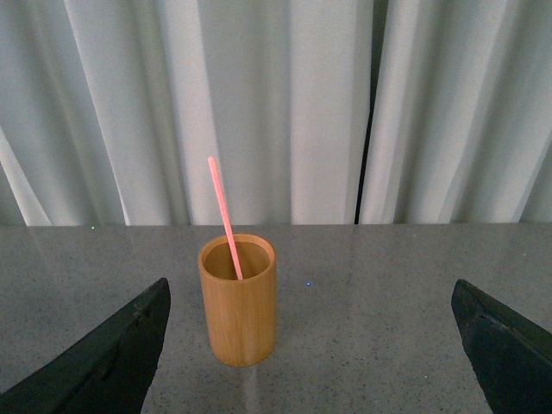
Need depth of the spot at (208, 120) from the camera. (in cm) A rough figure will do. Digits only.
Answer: 53
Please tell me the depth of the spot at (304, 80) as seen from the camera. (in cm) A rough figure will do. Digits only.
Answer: 51
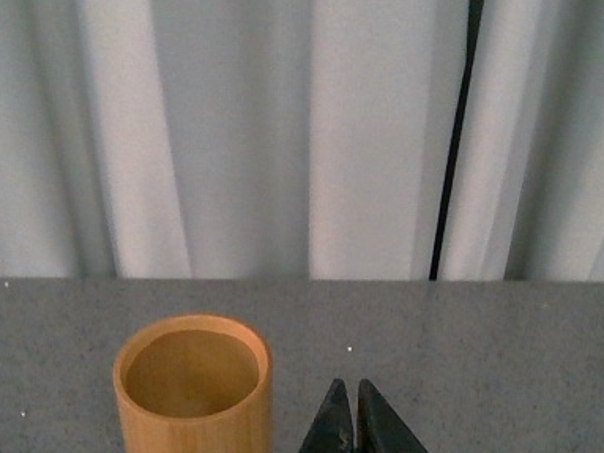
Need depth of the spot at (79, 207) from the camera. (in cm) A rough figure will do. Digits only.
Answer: 61
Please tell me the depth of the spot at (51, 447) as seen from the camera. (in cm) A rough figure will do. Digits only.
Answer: 43
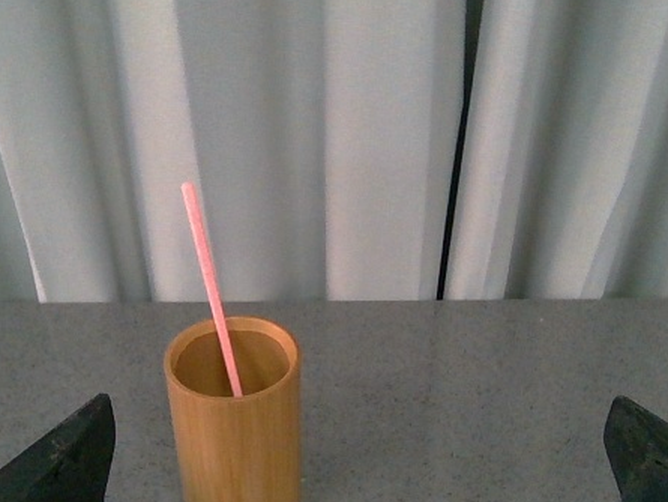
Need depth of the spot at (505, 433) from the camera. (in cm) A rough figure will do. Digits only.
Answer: 48
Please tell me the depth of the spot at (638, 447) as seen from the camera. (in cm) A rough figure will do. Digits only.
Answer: 9
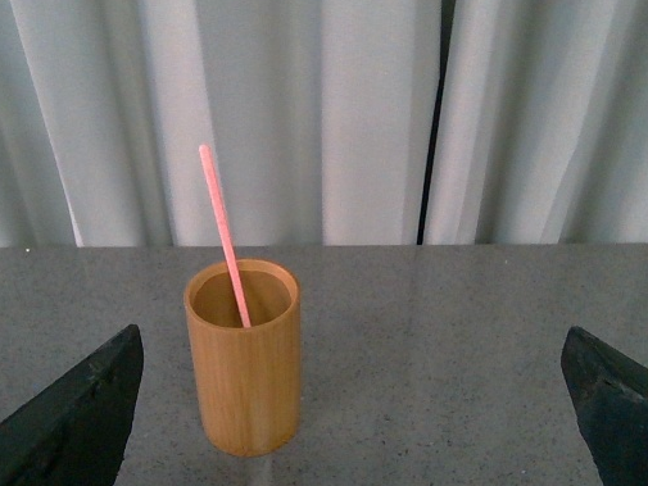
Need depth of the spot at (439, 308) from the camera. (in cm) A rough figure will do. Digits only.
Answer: 55
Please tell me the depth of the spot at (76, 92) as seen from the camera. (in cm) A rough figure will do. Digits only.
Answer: 53
